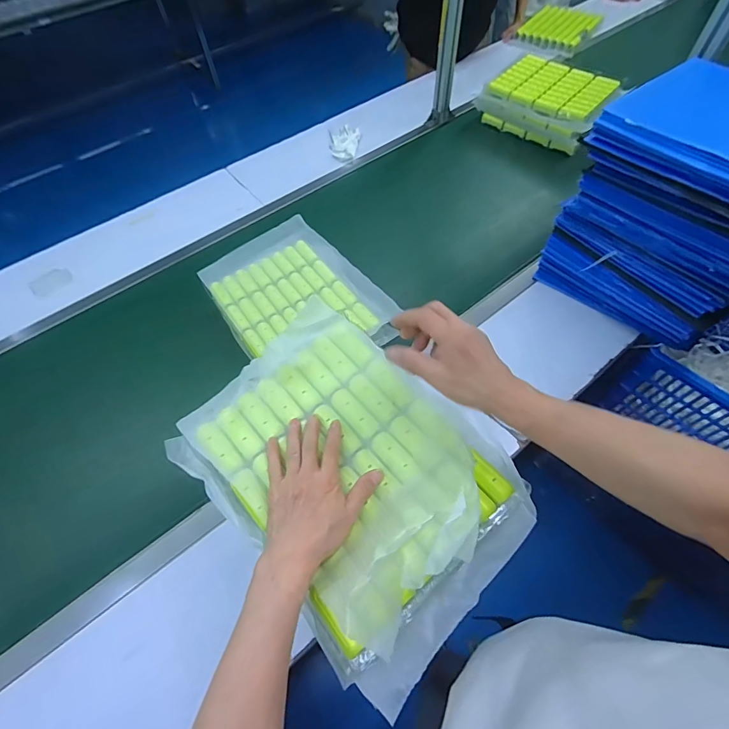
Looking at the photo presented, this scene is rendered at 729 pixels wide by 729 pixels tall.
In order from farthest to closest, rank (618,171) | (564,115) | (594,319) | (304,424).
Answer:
1. (564,115)
2. (594,319)
3. (618,171)
4. (304,424)

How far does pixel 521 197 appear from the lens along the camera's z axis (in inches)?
50.12

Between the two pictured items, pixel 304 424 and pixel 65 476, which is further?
pixel 65 476

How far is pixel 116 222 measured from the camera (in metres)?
1.098

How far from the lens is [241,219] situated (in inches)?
47.75

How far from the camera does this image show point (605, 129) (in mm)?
671

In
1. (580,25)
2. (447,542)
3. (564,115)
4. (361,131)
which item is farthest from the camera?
(580,25)

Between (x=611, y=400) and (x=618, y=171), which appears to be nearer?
(x=618, y=171)

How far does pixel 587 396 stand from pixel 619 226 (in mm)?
488

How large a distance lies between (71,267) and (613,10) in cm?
265.5

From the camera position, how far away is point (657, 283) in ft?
2.466

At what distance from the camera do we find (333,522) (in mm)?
415

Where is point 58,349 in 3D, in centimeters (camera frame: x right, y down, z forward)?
(-82.9, -4.1, 106.0)

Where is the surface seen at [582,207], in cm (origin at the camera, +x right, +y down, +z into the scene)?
(44.1, -31.8, 79.2)

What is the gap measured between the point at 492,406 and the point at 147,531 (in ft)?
4.616

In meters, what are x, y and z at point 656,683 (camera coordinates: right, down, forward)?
(0.196, 0.214, 0.262)

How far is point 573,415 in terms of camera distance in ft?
1.217

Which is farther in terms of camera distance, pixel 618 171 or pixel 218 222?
pixel 218 222

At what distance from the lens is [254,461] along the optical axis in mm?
494

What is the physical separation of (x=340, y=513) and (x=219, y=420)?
0.204 meters

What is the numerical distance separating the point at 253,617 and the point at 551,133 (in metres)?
1.440

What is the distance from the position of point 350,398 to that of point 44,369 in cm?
109.0

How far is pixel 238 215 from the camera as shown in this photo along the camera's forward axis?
1.201m
